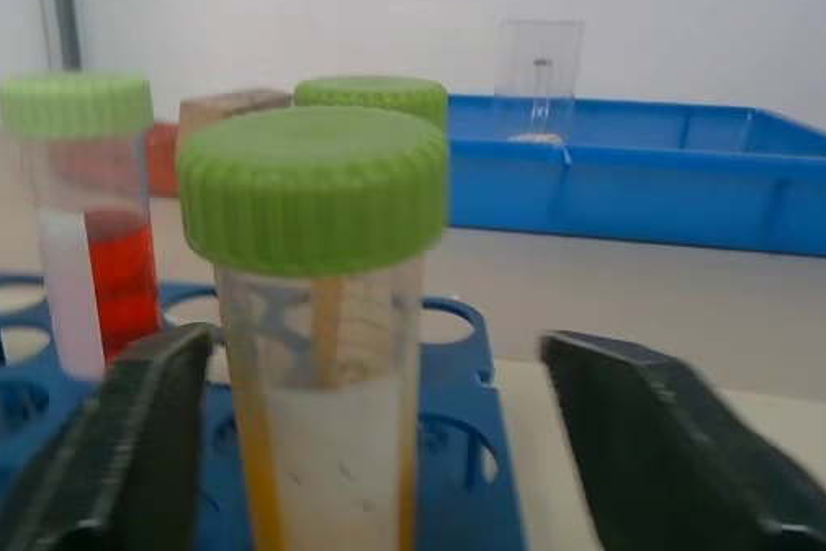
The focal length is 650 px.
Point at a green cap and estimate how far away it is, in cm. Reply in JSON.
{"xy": [295, 190], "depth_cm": 7.0}
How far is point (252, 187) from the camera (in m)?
0.071
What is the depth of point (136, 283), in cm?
16.1
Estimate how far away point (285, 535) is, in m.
0.097
